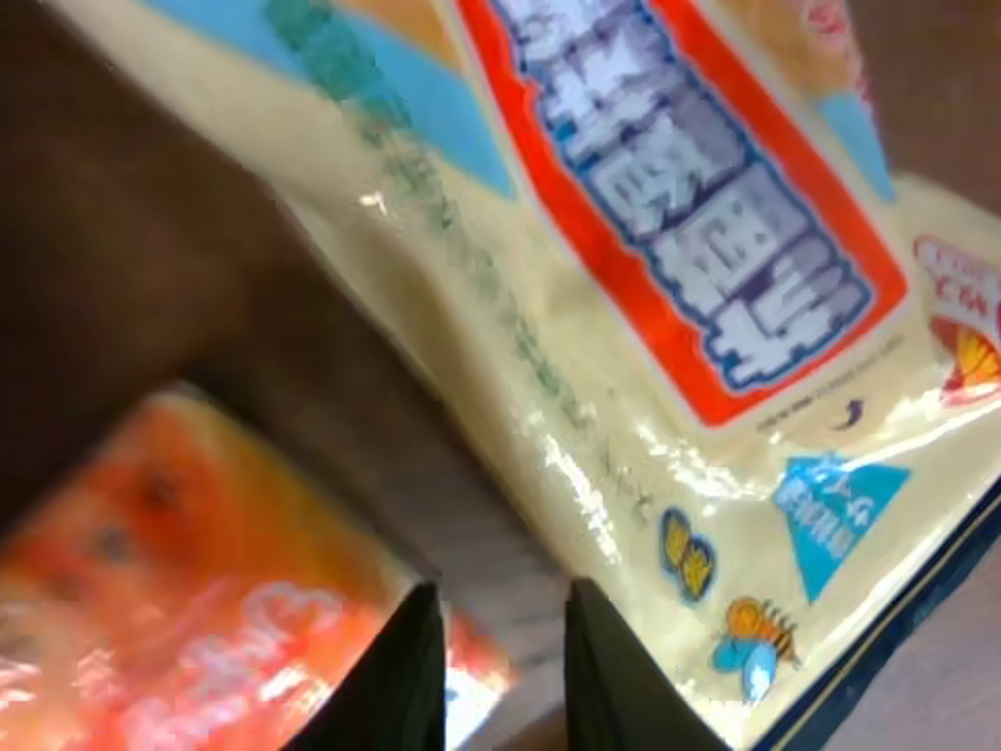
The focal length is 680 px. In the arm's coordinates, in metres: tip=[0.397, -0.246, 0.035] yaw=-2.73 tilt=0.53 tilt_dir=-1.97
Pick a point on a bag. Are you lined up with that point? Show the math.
Bag: pixel (774, 372)
Spot straight below the gripper: (422, 526)
Error right in the image ≈ 0.048 m
Error up in the image ≈ 0.033 m
Image right, in the arm's axes = (cos(yaw), sin(yaw)) = (cos(-2.73), sin(-2.73)) = (-0.916, -0.400)
Image up, in the arm's axes = (-sin(yaw), cos(yaw)) = (0.400, -0.916)
Move = error right × image right + error up × image up = 0.048 × (-0.916, -0.400) + 0.033 × (0.400, -0.916) = (-0.031, -0.049) m
Target = tip + move = (0.397, -0.246) + (-0.031, -0.049) = (0.366, -0.295) m
Distance to move = √((-0.031)² + (-0.049)²) = 0.058 m
Lined up (within 0.02 m)? 0.058 ≥ 0.02, so no
